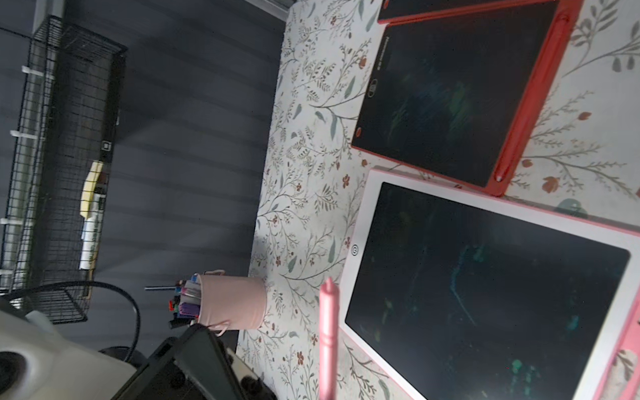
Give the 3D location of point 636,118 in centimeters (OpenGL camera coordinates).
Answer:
(19.7, 4.6, -21.0)

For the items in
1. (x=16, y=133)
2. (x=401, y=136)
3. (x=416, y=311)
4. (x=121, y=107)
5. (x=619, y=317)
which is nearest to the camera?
(x=619, y=317)

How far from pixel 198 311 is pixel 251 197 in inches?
10.39

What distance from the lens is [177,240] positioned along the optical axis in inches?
26.16

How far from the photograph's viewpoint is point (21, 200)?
524mm

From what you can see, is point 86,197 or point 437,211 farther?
point 86,197

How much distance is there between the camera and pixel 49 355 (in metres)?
0.128

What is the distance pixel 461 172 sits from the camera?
0.304m

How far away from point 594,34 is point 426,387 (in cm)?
28.6

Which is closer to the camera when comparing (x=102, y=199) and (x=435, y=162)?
(x=435, y=162)

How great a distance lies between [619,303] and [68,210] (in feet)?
2.265

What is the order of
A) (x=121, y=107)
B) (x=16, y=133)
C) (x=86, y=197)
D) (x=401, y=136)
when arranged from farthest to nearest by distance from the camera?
(x=121, y=107), (x=16, y=133), (x=86, y=197), (x=401, y=136)

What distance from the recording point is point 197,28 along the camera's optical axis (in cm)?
66.6

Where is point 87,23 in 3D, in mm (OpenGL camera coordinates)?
(-371, 260, -580)

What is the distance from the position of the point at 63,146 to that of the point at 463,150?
0.582 m

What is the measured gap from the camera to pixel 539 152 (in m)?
0.255

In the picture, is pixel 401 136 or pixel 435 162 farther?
pixel 401 136

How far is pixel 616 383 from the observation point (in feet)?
0.624

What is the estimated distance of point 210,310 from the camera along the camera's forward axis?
21.24 inches

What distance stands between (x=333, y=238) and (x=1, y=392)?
366mm

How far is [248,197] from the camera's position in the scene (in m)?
0.729

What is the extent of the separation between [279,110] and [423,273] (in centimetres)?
45.3

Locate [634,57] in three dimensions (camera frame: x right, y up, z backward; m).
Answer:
(0.200, 0.083, -0.218)
